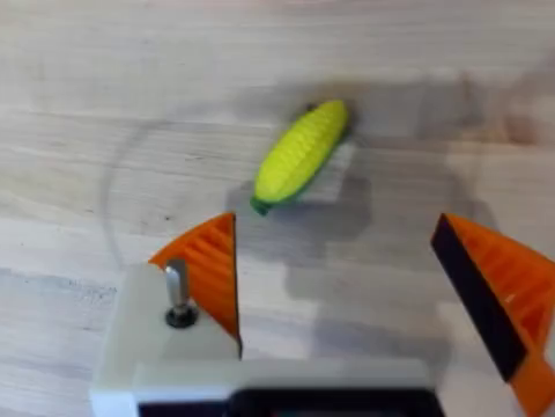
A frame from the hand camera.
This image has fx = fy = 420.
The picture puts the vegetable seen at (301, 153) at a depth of 27.9 centimetres.
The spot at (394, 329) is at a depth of 31.7 centimetres.
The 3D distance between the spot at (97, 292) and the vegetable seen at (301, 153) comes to 20.9 centimetres.
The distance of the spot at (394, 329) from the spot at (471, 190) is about 11.2 centimetres.
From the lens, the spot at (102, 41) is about 31.6 centimetres away.
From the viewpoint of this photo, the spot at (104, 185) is 33.0 centimetres away.
